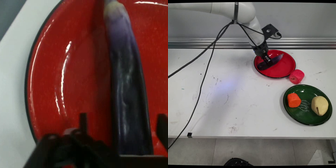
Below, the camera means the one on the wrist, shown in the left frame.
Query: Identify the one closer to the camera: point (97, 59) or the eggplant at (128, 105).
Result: the eggplant at (128, 105)
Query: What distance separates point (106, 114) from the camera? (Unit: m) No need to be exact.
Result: 0.23 m
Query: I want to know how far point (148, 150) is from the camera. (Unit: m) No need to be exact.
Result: 0.20 m
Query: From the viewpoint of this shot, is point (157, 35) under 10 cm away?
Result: no
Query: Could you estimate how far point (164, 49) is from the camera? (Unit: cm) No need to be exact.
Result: 23 cm
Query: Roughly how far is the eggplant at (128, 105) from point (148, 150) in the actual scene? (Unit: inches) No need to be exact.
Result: 2 in
